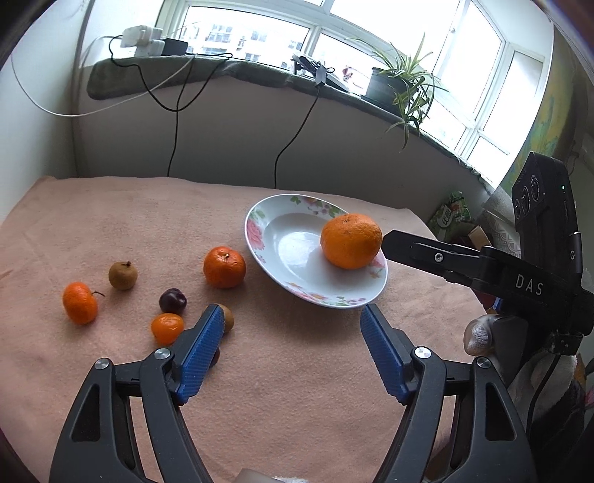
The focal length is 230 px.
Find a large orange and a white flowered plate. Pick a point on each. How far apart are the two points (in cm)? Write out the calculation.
Large orange: pixel (351, 237), depth ≈ 24.2 cm
White flowered plate: pixel (283, 225), depth ≈ 29.5 cm
Offset across the image ≈ 7.8 cm
Depth offset = 29.5 − 24.2 = 5.3 cm
Distance = √(offset across the image² + depth offset²) = √(7.8² + 5.3²) = 9.4 cm
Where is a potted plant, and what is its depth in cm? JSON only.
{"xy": [409, 77], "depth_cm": 41.0}
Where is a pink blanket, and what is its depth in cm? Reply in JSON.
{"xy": [293, 399], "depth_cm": 15.4}
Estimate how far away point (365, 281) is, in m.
0.257
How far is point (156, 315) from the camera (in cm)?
17.0
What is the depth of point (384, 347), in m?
0.080
